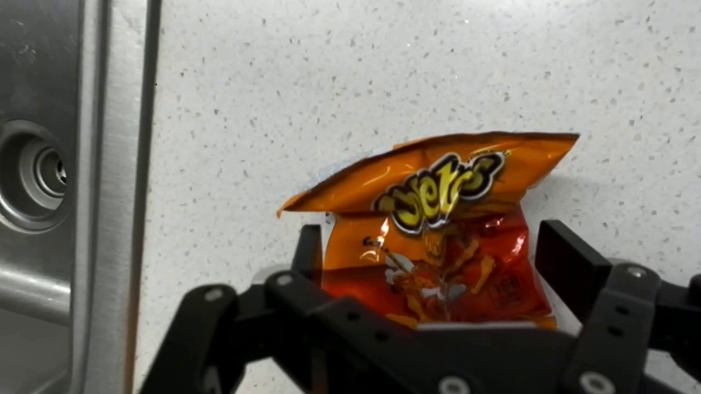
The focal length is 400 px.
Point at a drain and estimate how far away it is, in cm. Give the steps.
Pixel: (33, 174)
Opposite edges: (34, 123), (34, 230)
Size in the image = 230 - 123 = 107 px
Actual size ~ 11.2 cm
Distance = focal length * actual size / size in the image = 400 * 11.2 / 107 = 41.9 cm
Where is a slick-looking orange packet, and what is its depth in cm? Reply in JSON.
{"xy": [402, 266], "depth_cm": 16.5}
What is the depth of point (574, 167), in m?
0.195
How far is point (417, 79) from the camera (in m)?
0.200
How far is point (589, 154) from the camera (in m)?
0.193
